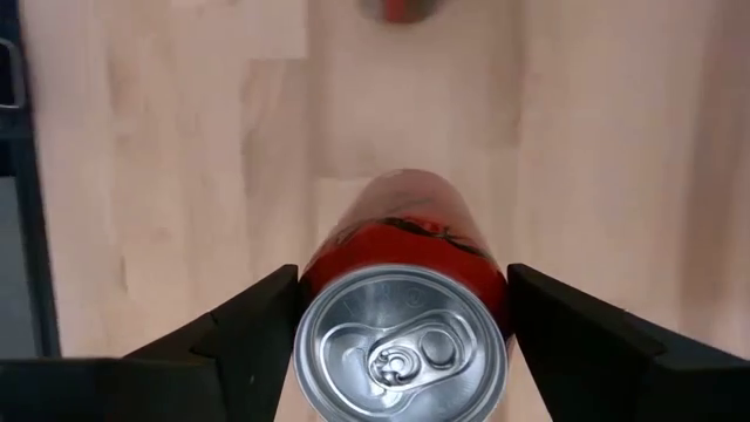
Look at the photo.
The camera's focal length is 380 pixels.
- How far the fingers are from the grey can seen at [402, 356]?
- 2.4 cm
